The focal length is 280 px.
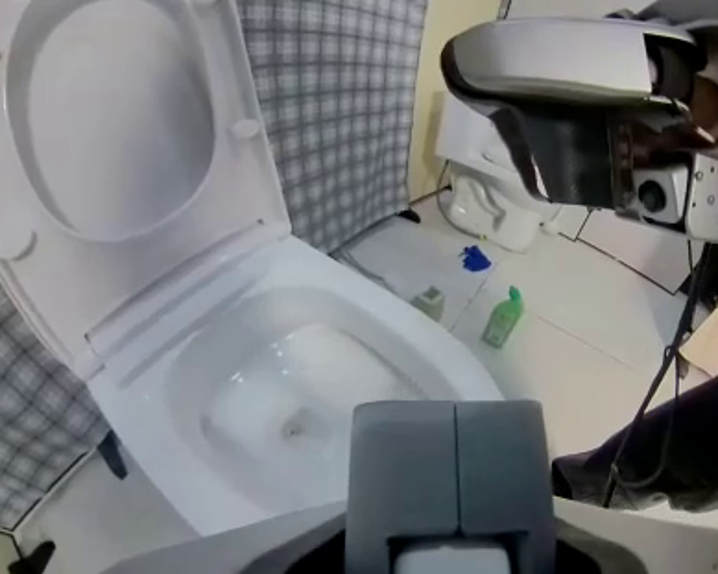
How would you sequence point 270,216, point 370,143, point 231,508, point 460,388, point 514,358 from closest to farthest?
point 231,508, point 460,388, point 270,216, point 514,358, point 370,143

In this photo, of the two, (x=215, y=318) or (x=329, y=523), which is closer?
(x=329, y=523)

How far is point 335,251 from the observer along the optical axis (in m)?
1.162

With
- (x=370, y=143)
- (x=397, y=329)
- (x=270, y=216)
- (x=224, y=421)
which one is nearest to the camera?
(x=397, y=329)

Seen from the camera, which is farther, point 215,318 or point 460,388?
point 215,318

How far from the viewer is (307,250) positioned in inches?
18.37

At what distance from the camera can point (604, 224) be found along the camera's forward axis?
1.298 meters

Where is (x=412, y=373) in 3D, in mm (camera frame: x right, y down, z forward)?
(67, 112, 342)

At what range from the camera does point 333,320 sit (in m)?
0.434

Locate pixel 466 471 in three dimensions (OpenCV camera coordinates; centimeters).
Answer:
(2.7, 4.8, 5.9)

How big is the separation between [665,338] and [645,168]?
1.558m

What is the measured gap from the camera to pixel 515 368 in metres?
0.760

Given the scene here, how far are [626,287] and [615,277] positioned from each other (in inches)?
3.30

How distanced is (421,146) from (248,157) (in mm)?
1158

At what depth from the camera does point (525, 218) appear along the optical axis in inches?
46.86

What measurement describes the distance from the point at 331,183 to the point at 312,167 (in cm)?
10.8

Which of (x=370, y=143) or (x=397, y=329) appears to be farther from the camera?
(x=370, y=143)

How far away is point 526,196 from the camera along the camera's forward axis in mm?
1102

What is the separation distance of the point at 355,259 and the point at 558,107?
3.536 ft

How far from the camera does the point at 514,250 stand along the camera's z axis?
1271mm

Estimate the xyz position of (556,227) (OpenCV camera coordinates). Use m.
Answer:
(1.158, -0.411, 1.431)

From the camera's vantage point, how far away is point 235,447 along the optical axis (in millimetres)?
363

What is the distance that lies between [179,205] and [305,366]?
11.93 inches
